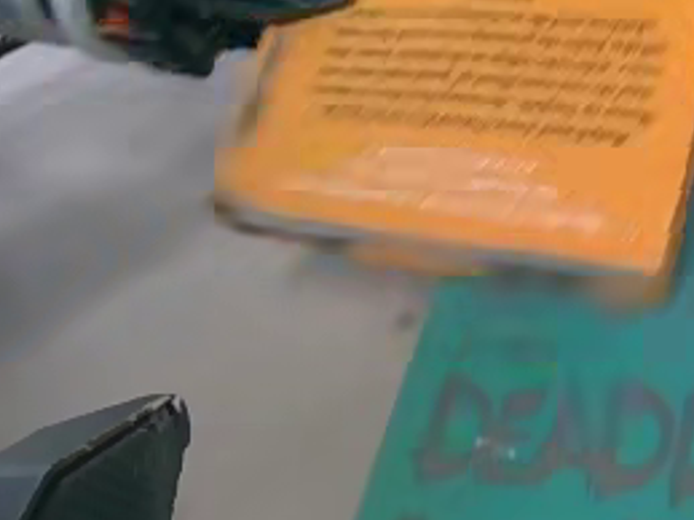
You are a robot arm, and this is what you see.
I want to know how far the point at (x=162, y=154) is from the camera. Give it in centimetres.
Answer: approximately 50.3cm
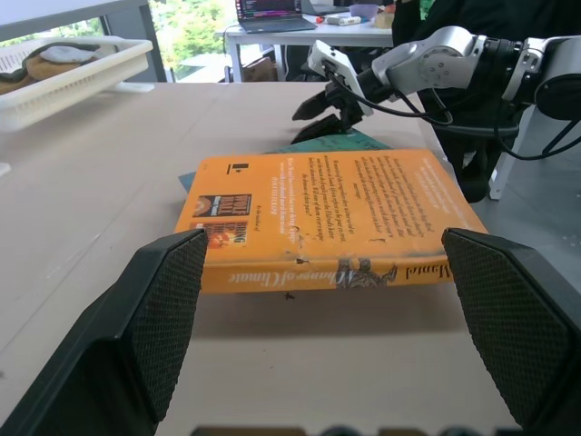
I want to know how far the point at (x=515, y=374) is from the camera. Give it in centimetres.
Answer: approximately 7.1cm
